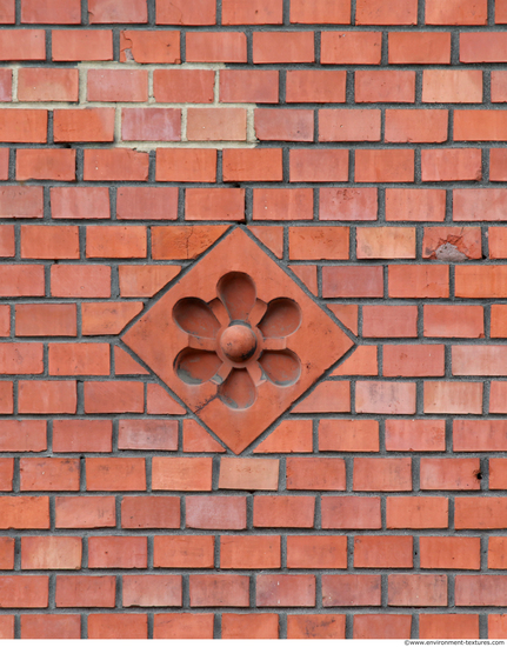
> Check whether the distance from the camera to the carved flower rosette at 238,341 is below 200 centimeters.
Yes
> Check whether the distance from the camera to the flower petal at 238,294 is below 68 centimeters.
No
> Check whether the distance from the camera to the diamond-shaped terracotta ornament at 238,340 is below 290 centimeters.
Yes
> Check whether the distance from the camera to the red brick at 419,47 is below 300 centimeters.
Yes
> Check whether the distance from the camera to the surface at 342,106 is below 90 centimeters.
No
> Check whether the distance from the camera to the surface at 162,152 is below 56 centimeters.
No
